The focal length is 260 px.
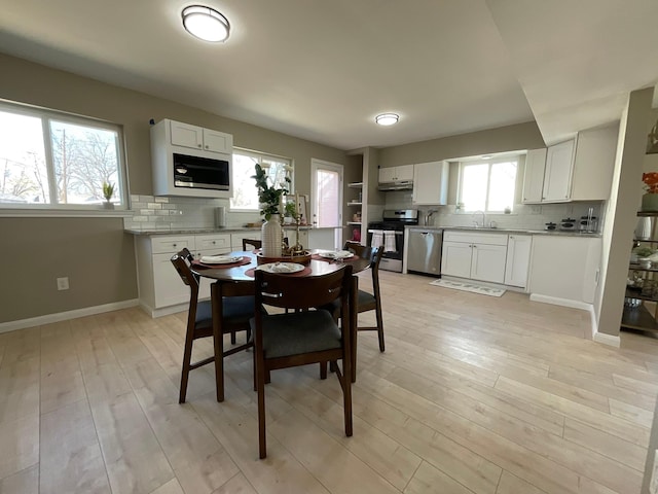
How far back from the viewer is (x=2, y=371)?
1.80m

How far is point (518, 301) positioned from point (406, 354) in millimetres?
2304

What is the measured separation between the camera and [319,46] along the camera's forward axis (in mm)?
2145

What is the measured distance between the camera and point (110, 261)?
2.93 meters

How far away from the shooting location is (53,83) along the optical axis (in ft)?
8.21

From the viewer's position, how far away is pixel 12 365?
1859 mm

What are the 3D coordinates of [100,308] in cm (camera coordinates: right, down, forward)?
(-250, 67, 288)

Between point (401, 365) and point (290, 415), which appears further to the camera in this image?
point (401, 365)

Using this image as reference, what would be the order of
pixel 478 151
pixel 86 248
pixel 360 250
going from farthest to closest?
pixel 478 151 > pixel 86 248 > pixel 360 250

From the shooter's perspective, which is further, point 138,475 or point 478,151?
point 478,151

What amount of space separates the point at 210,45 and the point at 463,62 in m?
2.15

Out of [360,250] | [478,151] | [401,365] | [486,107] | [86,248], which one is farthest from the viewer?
[478,151]

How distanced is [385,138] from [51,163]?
4524 millimetres

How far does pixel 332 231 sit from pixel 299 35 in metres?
3.02

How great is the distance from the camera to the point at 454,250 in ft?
14.3

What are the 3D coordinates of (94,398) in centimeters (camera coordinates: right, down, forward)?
(-140, 90, 157)

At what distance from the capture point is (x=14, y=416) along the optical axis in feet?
4.63

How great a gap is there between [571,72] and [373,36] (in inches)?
58.0

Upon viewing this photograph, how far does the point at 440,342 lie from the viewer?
2311 millimetres

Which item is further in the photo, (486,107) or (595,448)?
(486,107)

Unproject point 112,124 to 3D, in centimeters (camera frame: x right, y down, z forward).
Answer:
(-237, -135, 289)

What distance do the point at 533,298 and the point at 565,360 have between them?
172cm

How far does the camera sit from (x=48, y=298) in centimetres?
259
